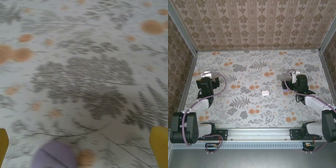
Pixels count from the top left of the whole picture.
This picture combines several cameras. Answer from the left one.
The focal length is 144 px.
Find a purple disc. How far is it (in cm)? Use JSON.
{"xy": [54, 155], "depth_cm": 15.1}
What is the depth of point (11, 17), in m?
0.29
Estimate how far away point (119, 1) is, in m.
0.31
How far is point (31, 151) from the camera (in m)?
0.17
